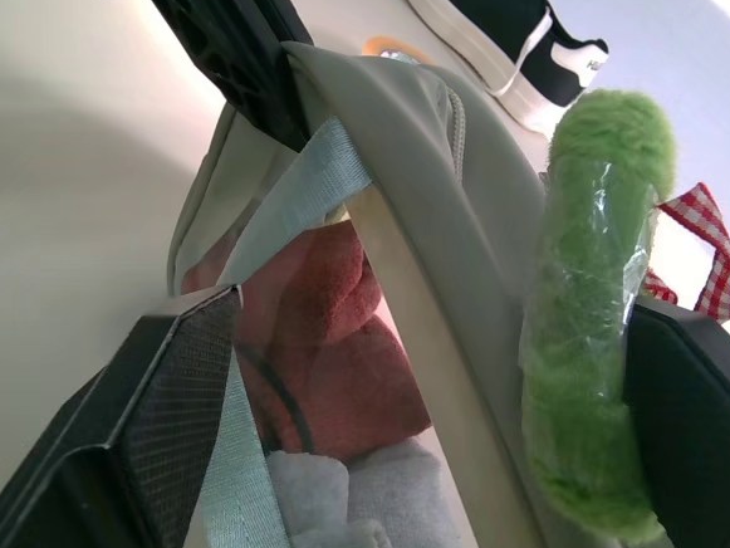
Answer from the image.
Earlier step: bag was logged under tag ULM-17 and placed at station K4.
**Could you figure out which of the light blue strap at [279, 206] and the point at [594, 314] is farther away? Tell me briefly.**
It would be the light blue strap.

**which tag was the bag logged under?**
ULM-17

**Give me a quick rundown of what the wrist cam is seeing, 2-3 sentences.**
An open grey-green fabric bag sits on a pale surface with folded cloth items inside and a light blue strap across its opening. Black gripper parts come in from the edges, and a fuzzy green object partly wrapped in clear plastic is on the right. Part of a sneaker and some checked ribbon show up behind the bag.

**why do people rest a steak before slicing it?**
Resting helps the meat hold on to its juices when it's cut.

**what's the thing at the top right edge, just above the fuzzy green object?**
It's a black sneaker with a white sole.

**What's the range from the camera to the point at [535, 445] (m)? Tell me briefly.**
I'd say 0.076 metres.

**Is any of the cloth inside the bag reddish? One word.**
Yes

